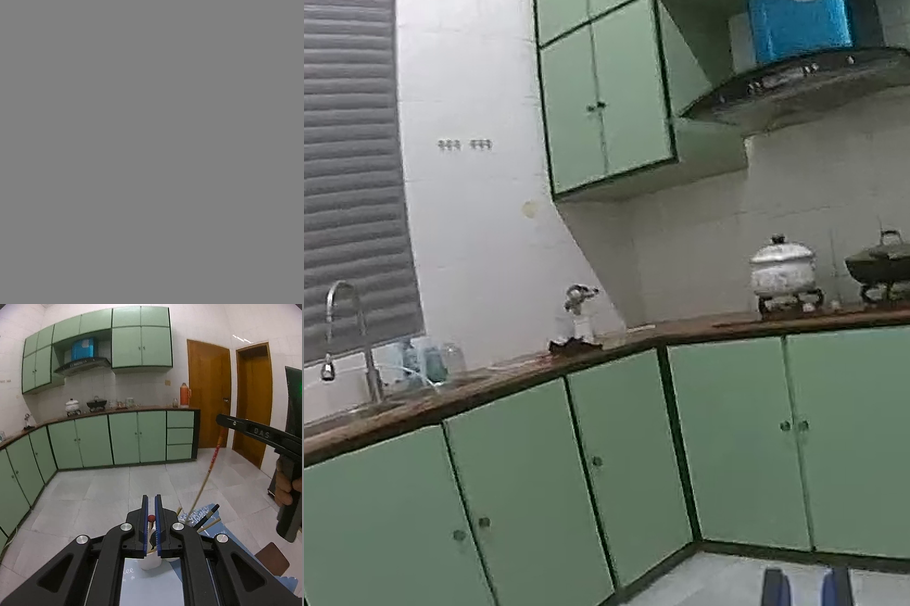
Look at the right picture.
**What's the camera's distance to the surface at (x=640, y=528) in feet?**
6.7

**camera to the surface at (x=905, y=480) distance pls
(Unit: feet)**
5.5

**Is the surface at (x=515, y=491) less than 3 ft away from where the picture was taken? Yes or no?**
no

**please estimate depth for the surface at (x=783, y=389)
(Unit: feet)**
6.3

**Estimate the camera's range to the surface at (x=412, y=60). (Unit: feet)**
7.4

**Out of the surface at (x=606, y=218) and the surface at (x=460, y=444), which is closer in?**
surface at (x=460, y=444)

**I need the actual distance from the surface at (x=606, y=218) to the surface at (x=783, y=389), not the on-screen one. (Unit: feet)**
4.1

